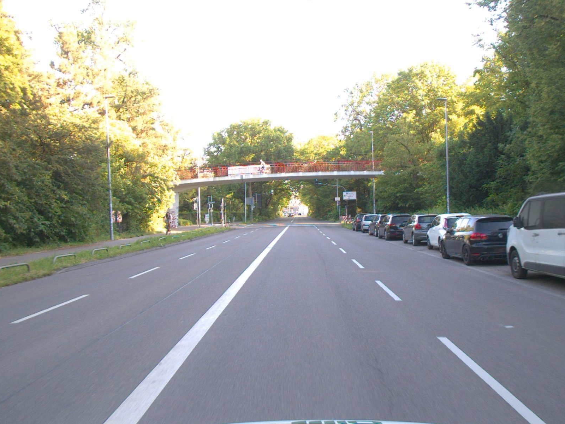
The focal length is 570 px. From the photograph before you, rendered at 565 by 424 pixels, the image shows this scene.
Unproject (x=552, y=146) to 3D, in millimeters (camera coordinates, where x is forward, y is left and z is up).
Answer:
(19785, -9561, 2213)

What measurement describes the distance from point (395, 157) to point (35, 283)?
43.0 m

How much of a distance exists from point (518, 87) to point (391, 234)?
1560 centimetres

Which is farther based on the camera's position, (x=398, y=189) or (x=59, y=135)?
(x=398, y=189)

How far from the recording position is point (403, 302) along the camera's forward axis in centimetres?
983

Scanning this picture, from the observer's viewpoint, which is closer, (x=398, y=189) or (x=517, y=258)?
(x=517, y=258)

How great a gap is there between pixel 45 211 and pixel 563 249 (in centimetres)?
2405

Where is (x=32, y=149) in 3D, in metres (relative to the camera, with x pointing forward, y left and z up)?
(28.48, 12.22, 2.93)

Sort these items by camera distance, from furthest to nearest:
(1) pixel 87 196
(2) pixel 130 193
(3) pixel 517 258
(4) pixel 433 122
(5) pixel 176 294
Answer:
(4) pixel 433 122 > (2) pixel 130 193 > (1) pixel 87 196 > (3) pixel 517 258 > (5) pixel 176 294

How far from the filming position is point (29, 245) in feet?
91.0

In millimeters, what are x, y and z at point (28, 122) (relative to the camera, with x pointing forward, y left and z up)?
(21514, 9412, 3174)

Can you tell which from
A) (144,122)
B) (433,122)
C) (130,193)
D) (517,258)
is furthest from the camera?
(433,122)

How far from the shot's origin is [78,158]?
28477mm

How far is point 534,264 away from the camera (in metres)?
12.5

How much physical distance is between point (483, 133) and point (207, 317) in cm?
3217

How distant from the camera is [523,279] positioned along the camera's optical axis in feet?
43.1

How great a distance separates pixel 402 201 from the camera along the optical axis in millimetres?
53627

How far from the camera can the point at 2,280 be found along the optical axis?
48.8ft

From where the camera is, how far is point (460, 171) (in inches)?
1444

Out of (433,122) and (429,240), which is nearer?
(429,240)

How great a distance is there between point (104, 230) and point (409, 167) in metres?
32.6

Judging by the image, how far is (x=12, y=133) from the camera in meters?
25.0

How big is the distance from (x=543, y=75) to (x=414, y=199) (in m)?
34.7
